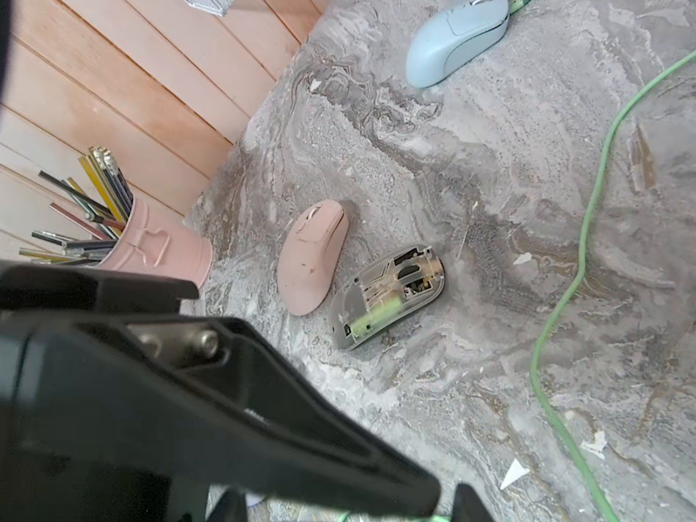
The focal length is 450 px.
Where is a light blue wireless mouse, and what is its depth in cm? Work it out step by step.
Pixel: (457, 37)
Endpoints: (438, 12), (471, 60)
Apparent size = √((471 − 438)² + (60 − 12)²) = 58 px
Real size ≈ 5.2 cm
Distance from the camera = focal length × real size / apparent size = 450 × 5.2 / 58 = 40.3 cm
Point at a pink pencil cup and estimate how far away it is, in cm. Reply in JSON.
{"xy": [151, 245], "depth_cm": 51.3}
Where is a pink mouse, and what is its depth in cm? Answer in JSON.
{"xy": [313, 255], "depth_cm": 41.1}
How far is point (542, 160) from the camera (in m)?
0.341
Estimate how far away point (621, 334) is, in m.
0.263
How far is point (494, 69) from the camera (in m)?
0.408
